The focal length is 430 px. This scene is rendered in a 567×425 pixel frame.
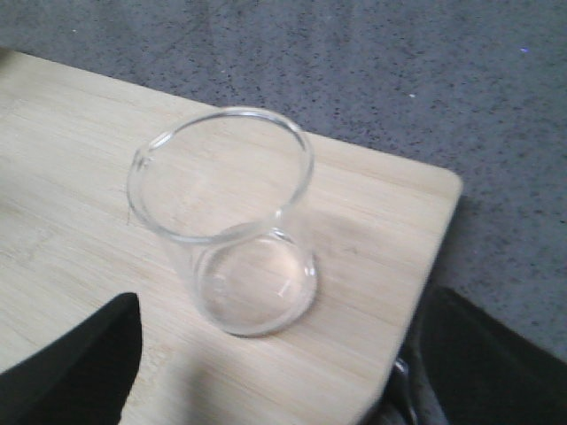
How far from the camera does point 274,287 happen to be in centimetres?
15.7

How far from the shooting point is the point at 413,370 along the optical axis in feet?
0.473

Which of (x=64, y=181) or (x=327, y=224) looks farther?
(x=64, y=181)

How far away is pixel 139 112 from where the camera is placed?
236mm

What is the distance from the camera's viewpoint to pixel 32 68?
278 millimetres

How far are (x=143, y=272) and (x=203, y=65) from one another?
17.5 cm

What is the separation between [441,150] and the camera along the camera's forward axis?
0.222 metres

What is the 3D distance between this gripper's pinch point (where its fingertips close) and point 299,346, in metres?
0.030

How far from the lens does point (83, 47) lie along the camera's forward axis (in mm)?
329

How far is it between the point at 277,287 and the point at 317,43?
202 mm

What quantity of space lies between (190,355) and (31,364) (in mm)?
68

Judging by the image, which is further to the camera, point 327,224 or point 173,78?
point 173,78

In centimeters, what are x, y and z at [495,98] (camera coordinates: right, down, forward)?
(11.6, -5.8, 24.4)

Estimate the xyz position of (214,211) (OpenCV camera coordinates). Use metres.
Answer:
(-0.031, 0.003, 0.184)

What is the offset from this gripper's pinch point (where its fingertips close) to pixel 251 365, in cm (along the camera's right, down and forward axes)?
(-1.2, 2.0, 2.3)

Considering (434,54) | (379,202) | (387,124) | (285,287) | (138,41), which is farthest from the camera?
(138,41)

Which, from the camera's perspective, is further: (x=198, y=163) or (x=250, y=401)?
(x=198, y=163)

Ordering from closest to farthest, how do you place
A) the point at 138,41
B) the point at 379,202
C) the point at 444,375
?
the point at 444,375, the point at 379,202, the point at 138,41

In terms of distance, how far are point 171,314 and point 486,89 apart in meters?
0.209

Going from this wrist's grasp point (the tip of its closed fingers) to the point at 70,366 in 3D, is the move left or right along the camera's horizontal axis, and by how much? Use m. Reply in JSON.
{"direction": "left", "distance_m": 0.040}

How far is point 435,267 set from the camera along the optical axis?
0.178 m

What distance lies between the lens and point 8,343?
0.154 m

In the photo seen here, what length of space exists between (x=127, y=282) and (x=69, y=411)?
9.9 centimetres

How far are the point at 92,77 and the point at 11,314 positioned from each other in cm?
15.7

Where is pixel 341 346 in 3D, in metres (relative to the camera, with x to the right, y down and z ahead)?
(0.018, 0.046, 0.141)

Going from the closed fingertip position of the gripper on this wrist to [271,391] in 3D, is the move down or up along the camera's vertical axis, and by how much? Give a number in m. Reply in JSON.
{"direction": "down", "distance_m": 0.026}

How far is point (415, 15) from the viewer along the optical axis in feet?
1.024
